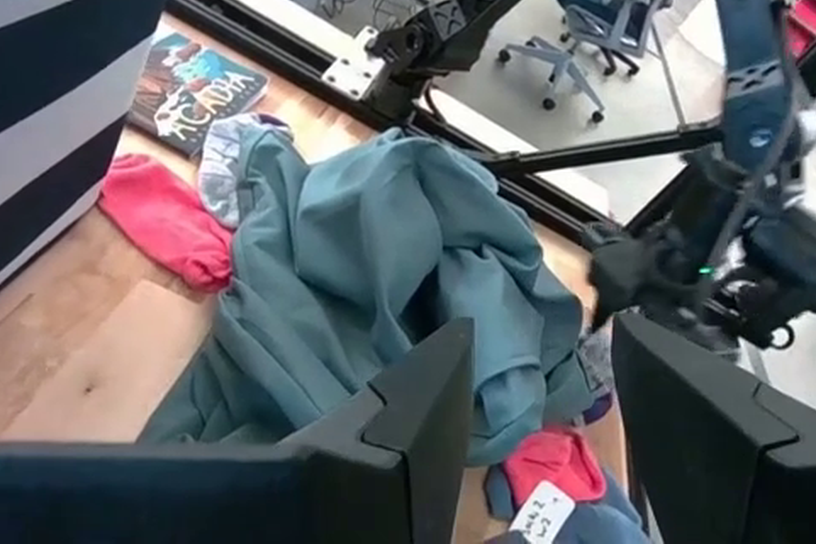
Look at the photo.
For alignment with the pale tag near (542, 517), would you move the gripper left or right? right
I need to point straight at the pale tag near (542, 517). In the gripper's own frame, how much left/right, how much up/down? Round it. right by 3 centimeters, down by 29 centimeters
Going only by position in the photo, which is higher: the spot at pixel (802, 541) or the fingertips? the fingertips
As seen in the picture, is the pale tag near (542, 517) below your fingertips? yes
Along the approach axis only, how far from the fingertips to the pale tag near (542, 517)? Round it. 23 centimeters
